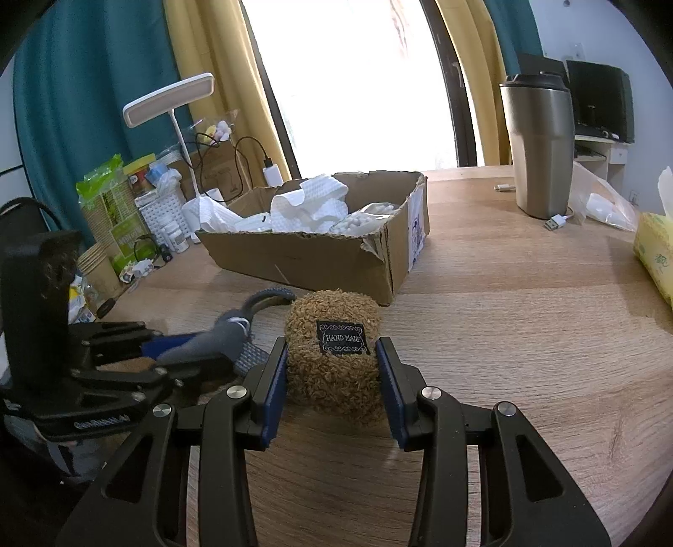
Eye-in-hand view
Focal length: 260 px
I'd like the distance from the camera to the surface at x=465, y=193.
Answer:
Roughly 0.325 m
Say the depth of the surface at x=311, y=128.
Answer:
Roughly 1.422 m
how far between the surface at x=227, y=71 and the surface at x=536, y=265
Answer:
Roughly 0.754 m
